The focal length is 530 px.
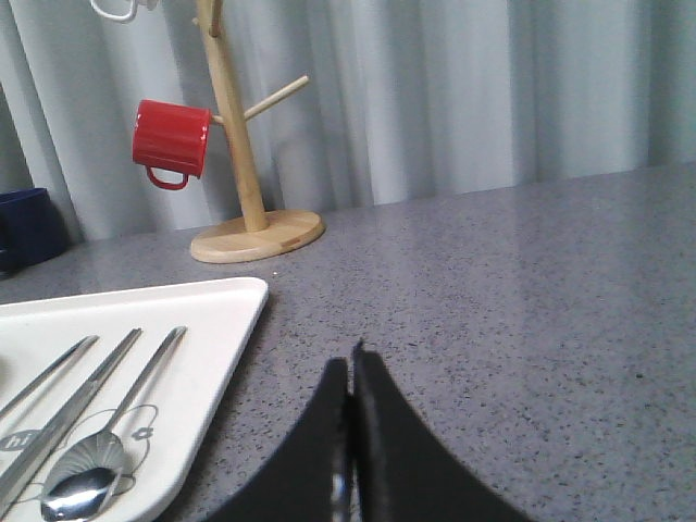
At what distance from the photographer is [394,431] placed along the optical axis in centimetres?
8.2

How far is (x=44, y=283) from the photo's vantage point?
567 millimetres

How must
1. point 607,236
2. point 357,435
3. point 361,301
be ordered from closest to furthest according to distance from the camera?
1. point 357,435
2. point 361,301
3. point 607,236

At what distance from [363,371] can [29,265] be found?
25.47 inches

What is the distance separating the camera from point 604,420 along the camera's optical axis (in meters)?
0.253

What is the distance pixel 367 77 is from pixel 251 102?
5.53 inches

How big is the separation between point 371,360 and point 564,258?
37.0 cm

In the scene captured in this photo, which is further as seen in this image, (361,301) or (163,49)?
(163,49)

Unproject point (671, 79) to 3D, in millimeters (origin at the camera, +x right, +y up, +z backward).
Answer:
(376, 194, -621)

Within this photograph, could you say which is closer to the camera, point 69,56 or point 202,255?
point 202,255

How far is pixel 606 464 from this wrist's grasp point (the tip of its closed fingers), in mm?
166

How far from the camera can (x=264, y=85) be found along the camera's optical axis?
0.641 metres

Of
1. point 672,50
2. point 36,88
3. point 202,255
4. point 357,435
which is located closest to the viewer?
point 357,435

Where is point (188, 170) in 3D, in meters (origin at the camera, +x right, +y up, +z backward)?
(-0.157, 0.079, -0.542)

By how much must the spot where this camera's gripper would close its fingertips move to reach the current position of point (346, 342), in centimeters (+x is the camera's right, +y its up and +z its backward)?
(-0.2, -3.1, -24.1)

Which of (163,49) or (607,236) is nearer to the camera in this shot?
(607,236)

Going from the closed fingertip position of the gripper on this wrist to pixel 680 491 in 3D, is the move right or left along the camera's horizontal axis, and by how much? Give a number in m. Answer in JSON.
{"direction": "right", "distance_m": 0.128}

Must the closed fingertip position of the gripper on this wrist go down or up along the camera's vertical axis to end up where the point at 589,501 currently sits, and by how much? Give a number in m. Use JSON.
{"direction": "down", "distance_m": 0.067}

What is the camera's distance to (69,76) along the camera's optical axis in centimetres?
65.3

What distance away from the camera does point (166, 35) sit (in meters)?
0.615

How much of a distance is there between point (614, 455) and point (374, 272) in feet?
0.847

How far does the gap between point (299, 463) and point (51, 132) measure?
717mm

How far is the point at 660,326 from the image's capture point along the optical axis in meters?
0.322

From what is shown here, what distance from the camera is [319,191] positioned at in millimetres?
680

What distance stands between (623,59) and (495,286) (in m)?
0.370

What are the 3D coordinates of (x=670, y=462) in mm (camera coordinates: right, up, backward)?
(135, -89, -224)

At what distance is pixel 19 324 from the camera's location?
1.520 feet
